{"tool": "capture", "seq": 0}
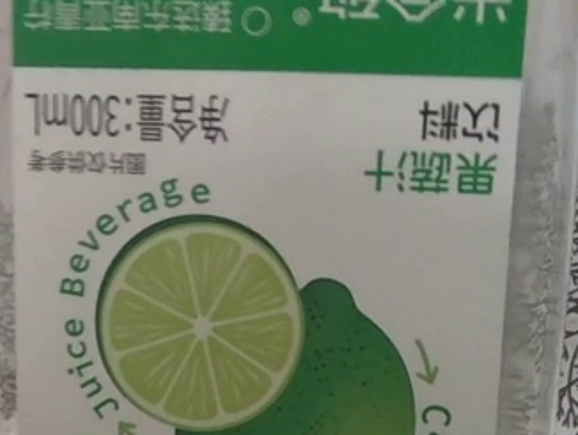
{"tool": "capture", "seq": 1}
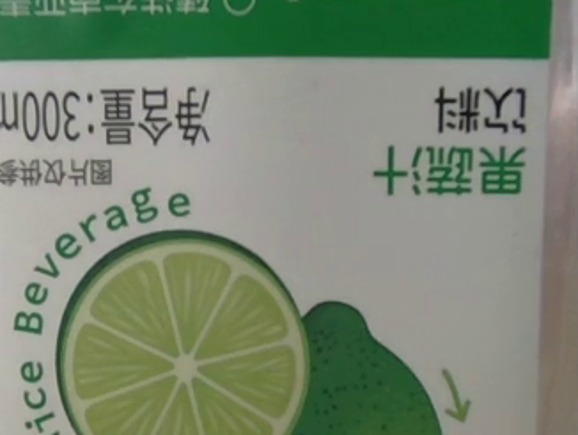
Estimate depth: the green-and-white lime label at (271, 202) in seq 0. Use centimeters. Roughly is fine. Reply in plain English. The depth is 7 cm.
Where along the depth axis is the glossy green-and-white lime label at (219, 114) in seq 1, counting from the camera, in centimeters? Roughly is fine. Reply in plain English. Approximately 6 cm.
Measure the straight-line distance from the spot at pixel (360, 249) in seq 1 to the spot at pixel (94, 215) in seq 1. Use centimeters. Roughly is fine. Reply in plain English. Roughly 2 cm in a straight line.
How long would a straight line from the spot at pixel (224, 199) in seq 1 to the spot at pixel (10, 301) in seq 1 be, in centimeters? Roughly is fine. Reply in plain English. 2 cm or so.
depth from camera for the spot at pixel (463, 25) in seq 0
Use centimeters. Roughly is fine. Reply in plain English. I'd say 7 cm.
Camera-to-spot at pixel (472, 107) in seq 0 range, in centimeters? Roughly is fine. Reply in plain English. Looks like 7 cm.
